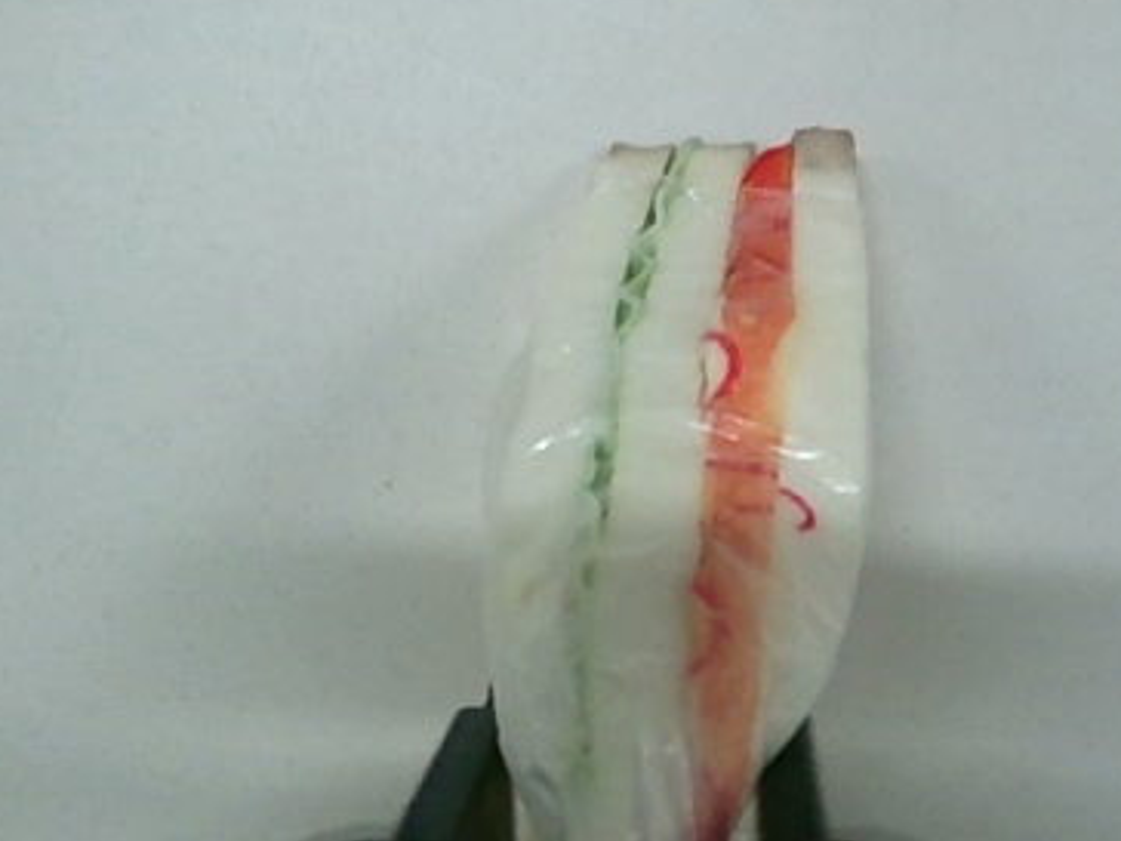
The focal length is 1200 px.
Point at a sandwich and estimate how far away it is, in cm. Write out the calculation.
Location: (679, 562)
Edges: (487, 612), (844, 624)
Span in the image = √((844 - 487)² + (624 - 612)²) = 357 px
Physical span ≈ 4.2 cm
Depth = focal length · physical span / span in the image = 1200 · 4.2 / 357 = 14.1 cm
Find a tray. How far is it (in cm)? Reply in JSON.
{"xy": [103, 251], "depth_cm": 21.2}
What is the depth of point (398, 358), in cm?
21.8
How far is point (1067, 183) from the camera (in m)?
0.229
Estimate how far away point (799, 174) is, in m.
0.177
